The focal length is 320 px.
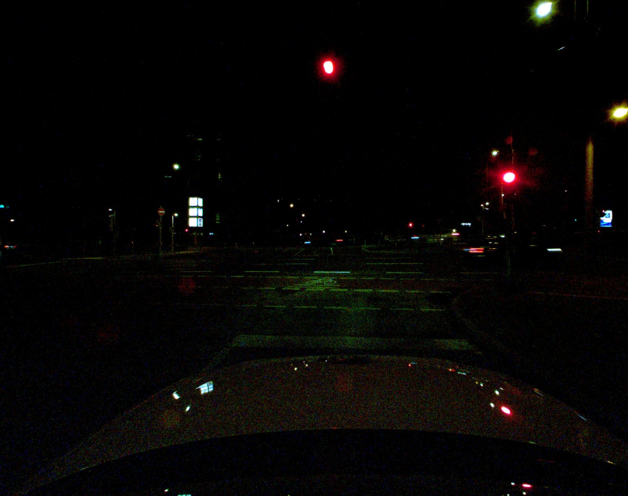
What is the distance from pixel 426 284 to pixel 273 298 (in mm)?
4871

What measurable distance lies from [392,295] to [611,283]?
6.16 m

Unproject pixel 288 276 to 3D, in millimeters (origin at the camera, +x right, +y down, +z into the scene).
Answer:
(-935, 1035, 12200)

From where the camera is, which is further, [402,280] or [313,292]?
[402,280]

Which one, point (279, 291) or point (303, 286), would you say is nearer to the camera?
point (279, 291)

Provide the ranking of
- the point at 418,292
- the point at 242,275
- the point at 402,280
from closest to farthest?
1. the point at 418,292
2. the point at 402,280
3. the point at 242,275

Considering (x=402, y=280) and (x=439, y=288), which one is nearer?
(x=439, y=288)

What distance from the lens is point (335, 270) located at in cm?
1391

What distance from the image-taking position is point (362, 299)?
25.7ft

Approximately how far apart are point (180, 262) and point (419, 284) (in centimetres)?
1664

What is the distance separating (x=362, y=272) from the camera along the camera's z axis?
43.8 feet

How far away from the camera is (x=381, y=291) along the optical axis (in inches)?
350

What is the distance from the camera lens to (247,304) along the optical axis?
7.33m

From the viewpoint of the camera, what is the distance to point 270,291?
906 cm

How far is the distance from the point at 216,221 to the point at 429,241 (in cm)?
4132

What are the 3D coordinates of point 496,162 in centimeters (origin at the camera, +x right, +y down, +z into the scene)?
(2791, -1289, 4702)

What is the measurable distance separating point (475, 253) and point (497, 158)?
40.8 m

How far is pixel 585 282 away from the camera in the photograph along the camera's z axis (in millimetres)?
8581

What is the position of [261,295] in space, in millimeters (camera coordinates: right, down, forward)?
(-1326, 1188, 8436)

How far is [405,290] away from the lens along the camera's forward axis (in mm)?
8971

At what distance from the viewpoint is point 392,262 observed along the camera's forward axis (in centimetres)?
1685

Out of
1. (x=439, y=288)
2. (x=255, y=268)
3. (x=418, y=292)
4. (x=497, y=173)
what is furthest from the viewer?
(x=497, y=173)

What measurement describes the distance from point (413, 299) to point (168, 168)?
63708 mm
